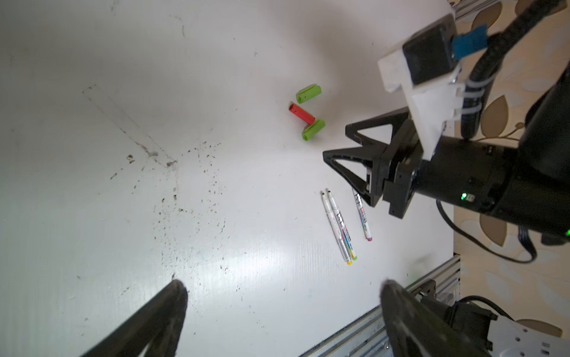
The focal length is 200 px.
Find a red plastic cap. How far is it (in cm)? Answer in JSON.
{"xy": [305, 117], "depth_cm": 27.4}
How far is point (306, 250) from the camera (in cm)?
28.7
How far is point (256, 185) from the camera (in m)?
0.244
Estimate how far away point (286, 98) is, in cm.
26.7
